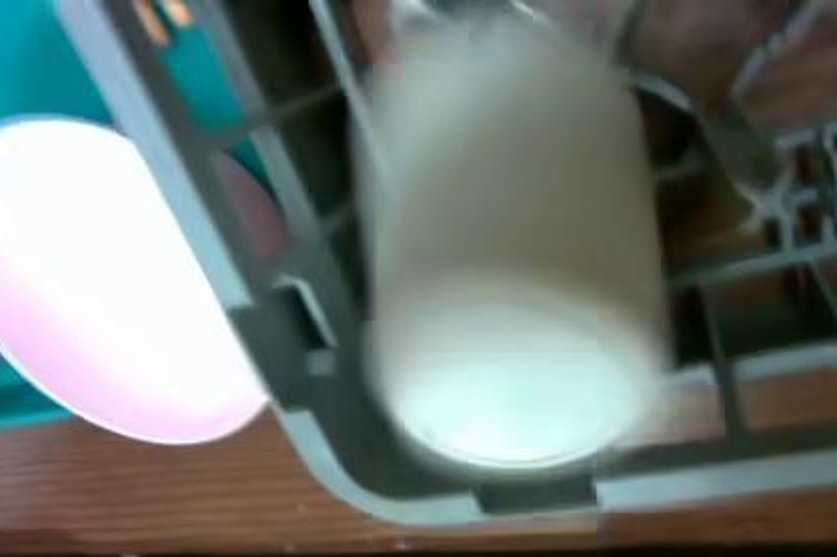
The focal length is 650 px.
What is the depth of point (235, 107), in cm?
22.0
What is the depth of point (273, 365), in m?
0.15
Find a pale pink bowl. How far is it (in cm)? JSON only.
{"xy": [79, 279], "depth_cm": 25.3}
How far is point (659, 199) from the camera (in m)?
0.21
